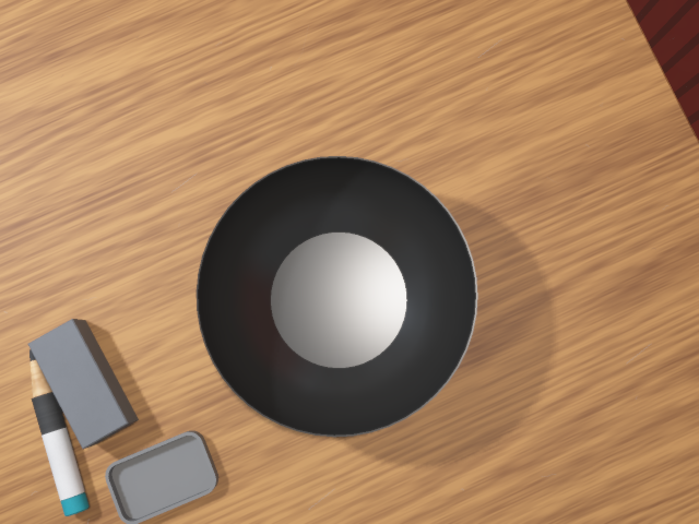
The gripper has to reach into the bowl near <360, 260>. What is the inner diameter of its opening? Roughly 6.9 inches
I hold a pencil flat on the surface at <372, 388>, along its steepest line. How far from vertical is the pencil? Roughly 51 deg
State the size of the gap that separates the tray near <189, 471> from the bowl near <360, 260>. Roughly 2.2 inches
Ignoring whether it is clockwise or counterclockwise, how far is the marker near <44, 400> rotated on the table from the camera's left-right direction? Roughly 71 deg
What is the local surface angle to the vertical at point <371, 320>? Roughly 90 deg
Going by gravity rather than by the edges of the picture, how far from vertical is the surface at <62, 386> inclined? Roughly 90 deg
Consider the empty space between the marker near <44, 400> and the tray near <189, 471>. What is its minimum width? Roughly 0.7 inches
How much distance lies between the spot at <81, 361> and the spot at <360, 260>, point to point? Roughly 8.0 inches
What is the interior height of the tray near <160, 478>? Roughly 0.3 inches
